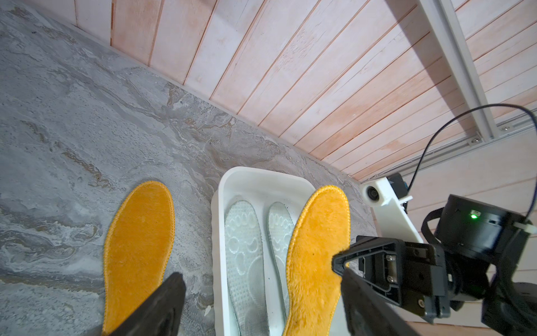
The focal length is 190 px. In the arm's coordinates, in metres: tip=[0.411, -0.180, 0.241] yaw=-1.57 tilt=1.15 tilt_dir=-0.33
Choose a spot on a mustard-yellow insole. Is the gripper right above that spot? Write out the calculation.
Mustard-yellow insole: at (316, 247)
Where the gripper would land: (162, 293)
Offset right in the image ≈ 0.112 m
Offset up in the image ≈ 0.038 m
Image right, in the arm's axes = (cos(yaw), sin(yaw)) = (cos(-1.57), sin(-1.57)) = (0.001, -1.000)
Image up, in the arm's axes = (-sin(yaw), cos(yaw)) = (1.000, 0.001)
Move = offset right * image right + offset up * image up = 0.112 * (0.001, -1.000) + 0.038 * (1.000, 0.001) = (0.038, -0.112) m
Goal = tip + move = (0.411, -0.180) + (0.038, -0.112) = (0.449, -0.292) m
Length of the move = sqrt(0.038^2 + (-0.112)^2) = 0.118 m
Lined up (within 0.02 m)? 0.118 >= 0.02, so no
